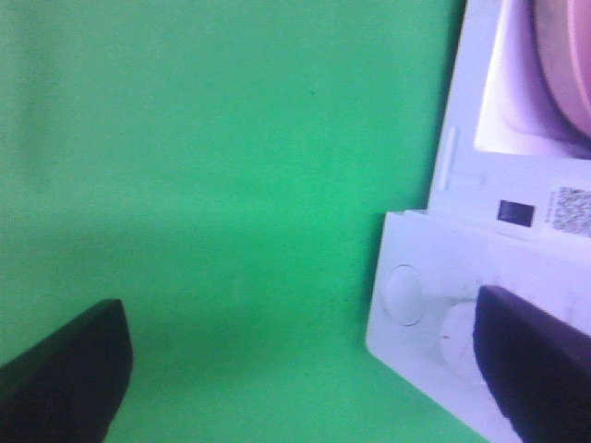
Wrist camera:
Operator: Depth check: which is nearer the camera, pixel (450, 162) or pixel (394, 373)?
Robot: pixel (450, 162)
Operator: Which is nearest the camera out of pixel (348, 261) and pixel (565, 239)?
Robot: pixel (565, 239)
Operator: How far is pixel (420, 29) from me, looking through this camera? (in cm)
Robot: 30.5 cm
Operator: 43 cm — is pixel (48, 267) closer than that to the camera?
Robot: yes
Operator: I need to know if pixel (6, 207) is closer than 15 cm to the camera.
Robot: no
